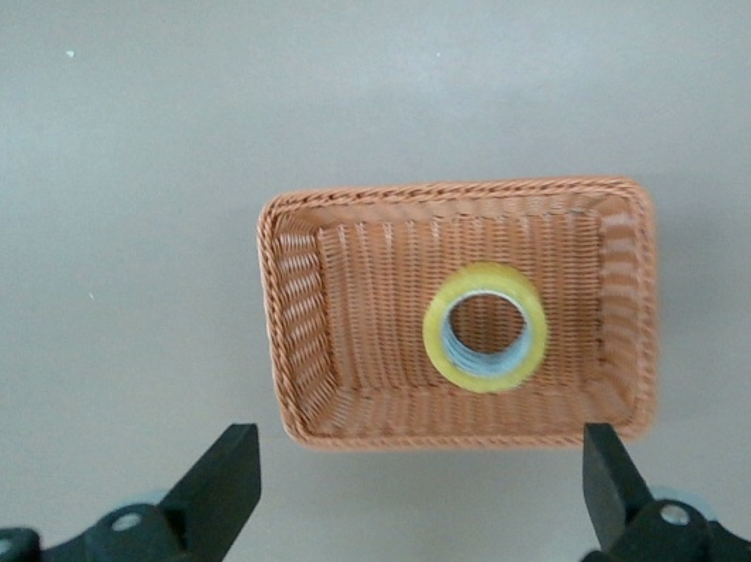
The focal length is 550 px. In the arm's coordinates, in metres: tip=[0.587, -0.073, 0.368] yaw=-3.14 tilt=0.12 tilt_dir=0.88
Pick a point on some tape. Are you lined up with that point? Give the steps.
Tape: at (437, 346)
Going straight down, the gripper lands at: (477, 222)
Gap right in the picture ≈ -0.035 m
Gap up in the picture ≈ -0.103 m
Picture right, in the arm's axes = (cos(yaw), sin(yaw)) = (cos(-3.14), sin(-3.14)) = (-1.000, -0.002)
Picture up, in the arm's axes = (-sin(yaw), cos(yaw)) = (0.002, -1.000)
Move = gap right · picture right + gap up · picture up = -0.035 · (-1.000, -0.002) + (-0.103) · (0.002, -1.000) = (0.035, 0.103) m
Goal = tip + move = (0.587, -0.073) + (0.035, 0.103) = (0.622, 0.030) m
Length of the move = √(0.035² + 0.103²) = 0.109 m
Lined up (within 0.02 m)? 0.109 ≥ 0.02, so no
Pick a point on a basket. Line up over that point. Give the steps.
Basket: at (268, 307)
Going straight down, the gripper lands at: (477, 222)
Gap right in the picture ≈ -0.185 m
Gap up in the picture ≈ -0.066 m
Picture right, in the arm's axes = (cos(yaw), sin(yaw)) = (cos(-3.14), sin(-3.14)) = (-1.000, -0.002)
Picture up, in the arm's axes = (-sin(yaw), cos(yaw)) = (0.002, -1.000)
Move = gap right · picture right + gap up · picture up = -0.185 · (-1.000, -0.002) + (-0.066) · (0.002, -1.000) = (0.185, 0.066) m
Goal = tip + move = (0.587, -0.073) + (0.185, 0.066) = (0.772, -0.007) m
Length of the move = √(0.185² + 0.066²) = 0.196 m
Lined up before the move (within 0.02 m)? 0.196 ≥ 0.02, so no
